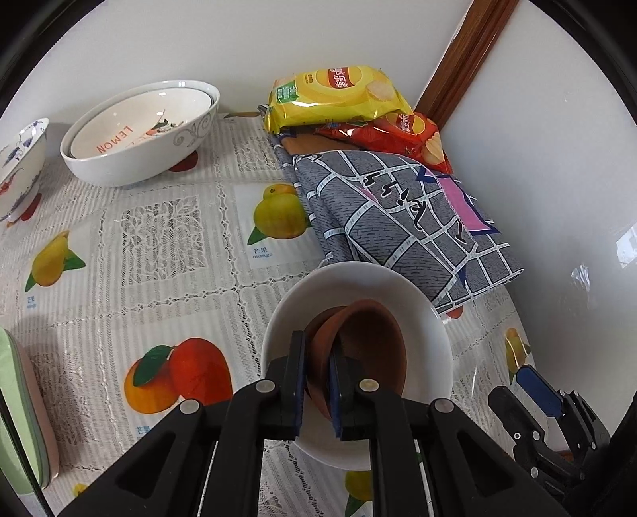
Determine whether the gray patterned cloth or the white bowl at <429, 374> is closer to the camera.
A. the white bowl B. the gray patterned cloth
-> A
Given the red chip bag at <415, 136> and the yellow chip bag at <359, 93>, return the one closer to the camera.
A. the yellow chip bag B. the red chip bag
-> A
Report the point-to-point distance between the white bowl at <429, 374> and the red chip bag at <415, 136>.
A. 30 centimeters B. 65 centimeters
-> A
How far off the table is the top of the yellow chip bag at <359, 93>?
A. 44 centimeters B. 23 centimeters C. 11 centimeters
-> C
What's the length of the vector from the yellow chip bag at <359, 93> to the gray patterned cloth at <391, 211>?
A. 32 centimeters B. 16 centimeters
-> B
